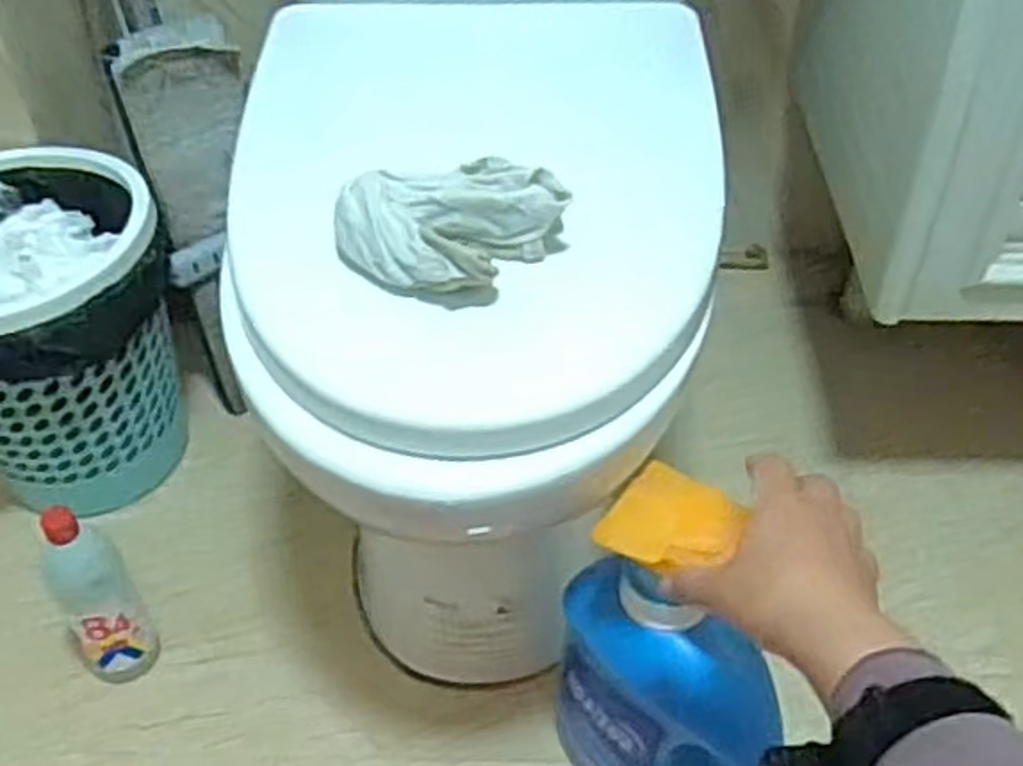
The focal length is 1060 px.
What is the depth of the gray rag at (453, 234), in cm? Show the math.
Edges: (333, 231), (570, 201)
Actual size ≈ 14.8 cm
Size in the image = √((570 − 333)² + (231 − 201)²) = 239 px
Depth = focal length × actual size / size in the image = 1060 × 14.8 / 239 = 65.6 cm
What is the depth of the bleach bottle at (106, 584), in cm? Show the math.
Edges: (55, 506), (132, 680)
Actual size ≈ 16.0 cm
Size in the image = √((132 − 55)² + (680 − 506)²) = 190 px
Depth = focal length × actual size / size in the image = 1060 × 16.0 / 190 = 89.3 cm
